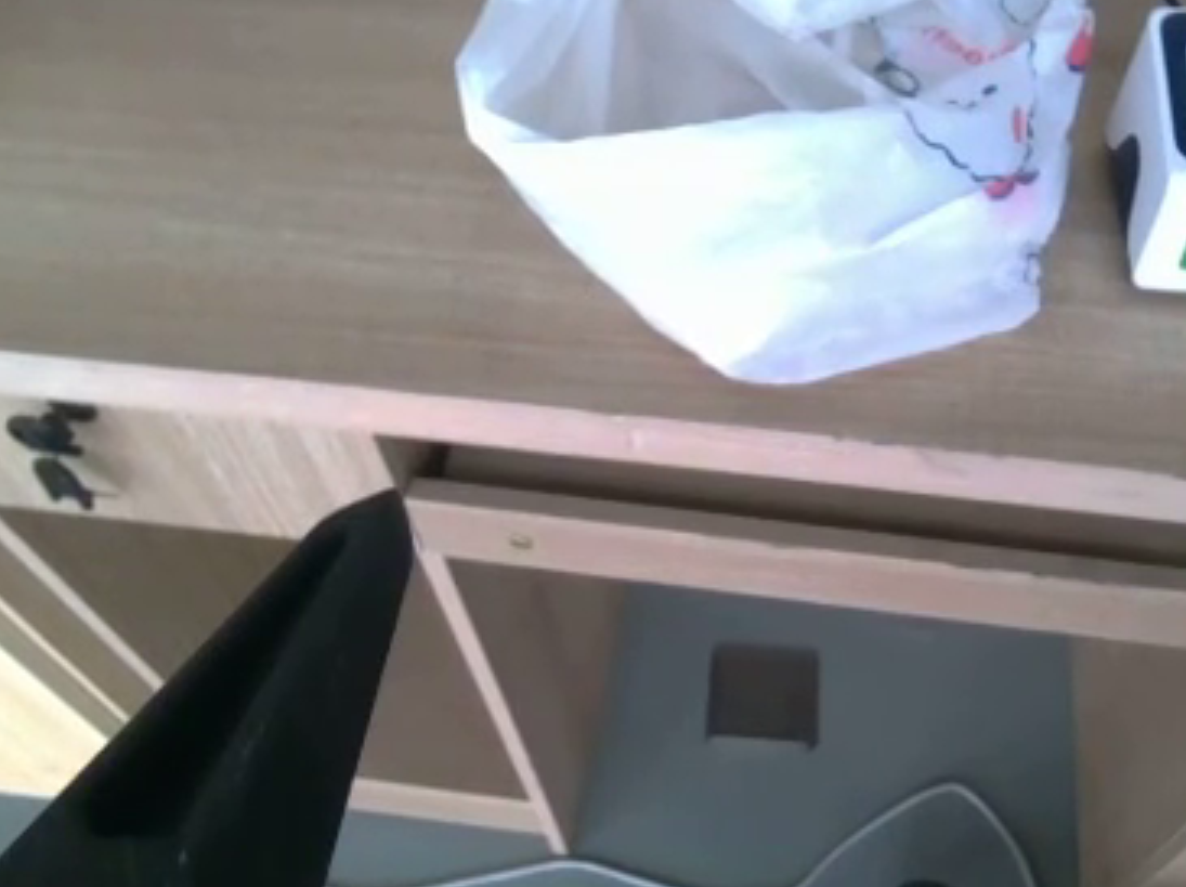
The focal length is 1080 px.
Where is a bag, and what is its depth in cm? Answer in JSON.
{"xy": [768, 128], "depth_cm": 37.1}
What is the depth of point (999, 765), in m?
1.091
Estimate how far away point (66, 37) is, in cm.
55.8
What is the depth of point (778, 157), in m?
0.376
